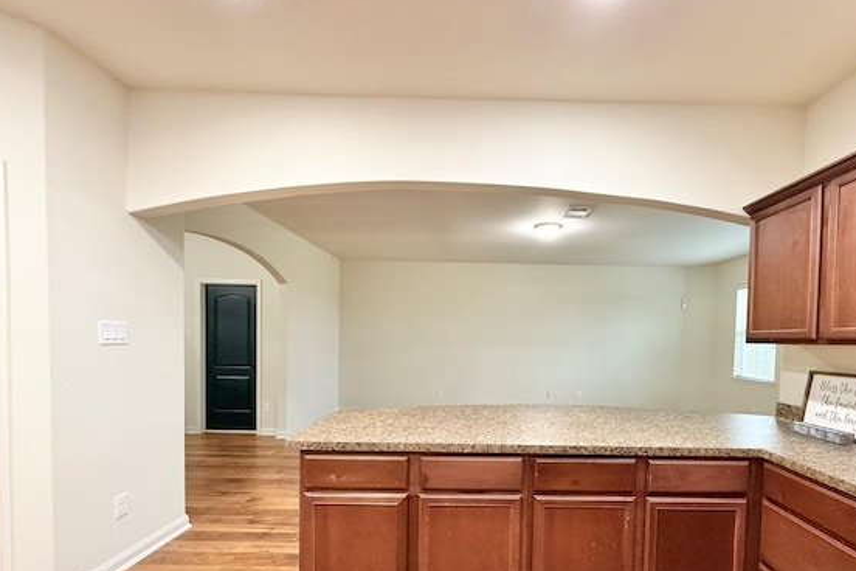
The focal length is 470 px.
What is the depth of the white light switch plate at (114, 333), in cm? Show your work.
Edge pixels: (97, 333), (128, 333)
Real size ~ 16.1 cm
Size in pixels = 128 - 97 = 31 px
Depth = focal length * real size / size in pixels = 470 * 16.1 / 31 = 244.1 cm
